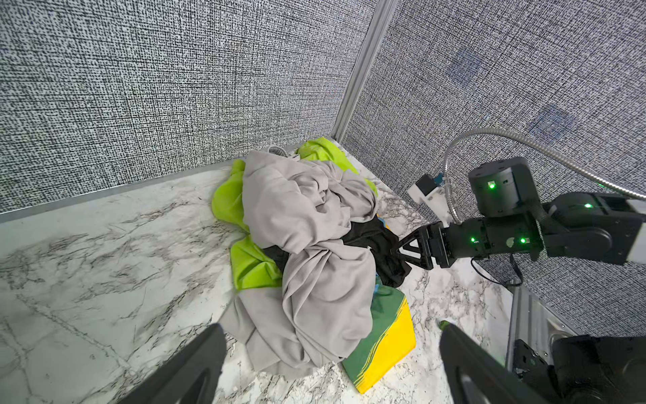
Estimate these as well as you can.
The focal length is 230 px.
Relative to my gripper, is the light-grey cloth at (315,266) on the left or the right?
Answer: left
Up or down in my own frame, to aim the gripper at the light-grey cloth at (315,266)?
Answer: down
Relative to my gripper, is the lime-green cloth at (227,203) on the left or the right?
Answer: left
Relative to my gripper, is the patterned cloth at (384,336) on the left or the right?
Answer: right
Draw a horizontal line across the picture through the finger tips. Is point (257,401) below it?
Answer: yes
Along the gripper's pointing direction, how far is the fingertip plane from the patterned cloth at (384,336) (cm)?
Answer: 14.8
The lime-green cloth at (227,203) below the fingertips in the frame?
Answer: no
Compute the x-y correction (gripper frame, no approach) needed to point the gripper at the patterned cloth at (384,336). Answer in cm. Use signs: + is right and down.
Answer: (7.9, 21.0)
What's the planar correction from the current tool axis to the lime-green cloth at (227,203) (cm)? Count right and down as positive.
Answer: (-19.0, 9.7)
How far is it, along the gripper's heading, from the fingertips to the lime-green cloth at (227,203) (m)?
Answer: 0.323
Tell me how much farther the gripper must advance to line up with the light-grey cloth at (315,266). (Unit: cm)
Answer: 19.2
